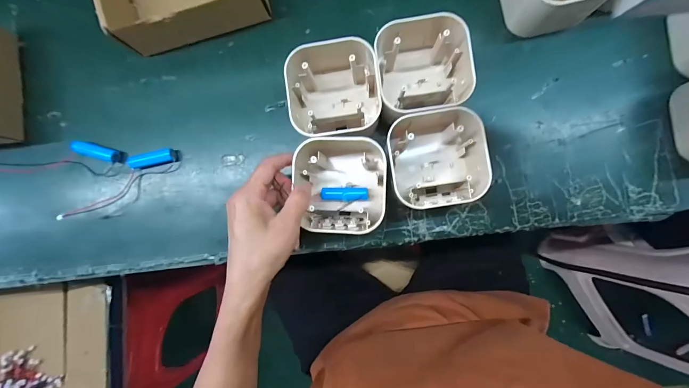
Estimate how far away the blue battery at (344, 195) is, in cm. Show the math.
Edges: (319, 194), (368, 194)
Actual size ≈ 5.3 cm
Size in pixels = 368 − 319 = 49 px
Focal length ≈ 300 px
Depth = focal length × actual size ÷ size in pixels = 300 × 5.3 ÷ 49 = 32.4 cm
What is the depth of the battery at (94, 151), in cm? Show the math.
Edges: (70, 144), (125, 159)
Actual size ≈ 6.7 cm
Size in pixels = √((125 − 70)² + (159 − 144)²) = 57 px
Depth = focal length × actual size ÷ size in pixels = 300 × 6.7 ÷ 57 = 35.3 cm
